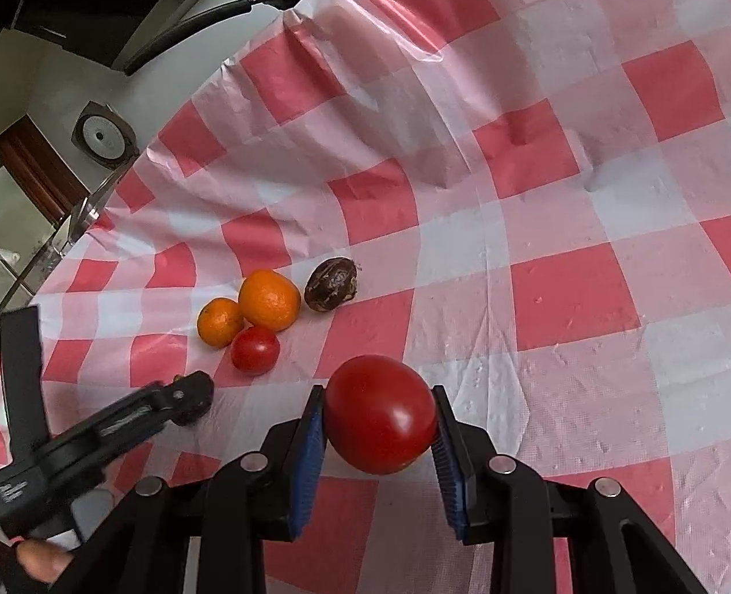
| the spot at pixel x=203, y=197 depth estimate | 275 millimetres |
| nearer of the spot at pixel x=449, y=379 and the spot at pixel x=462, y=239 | the spot at pixel x=449, y=379 |
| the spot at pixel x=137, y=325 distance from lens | 292 millimetres |
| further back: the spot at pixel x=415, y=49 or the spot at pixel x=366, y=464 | the spot at pixel x=415, y=49 |
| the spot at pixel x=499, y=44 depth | 147 millimetres |
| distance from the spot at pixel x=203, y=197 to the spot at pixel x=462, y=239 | 215 millimetres |
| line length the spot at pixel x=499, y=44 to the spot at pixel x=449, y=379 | 179 millimetres |
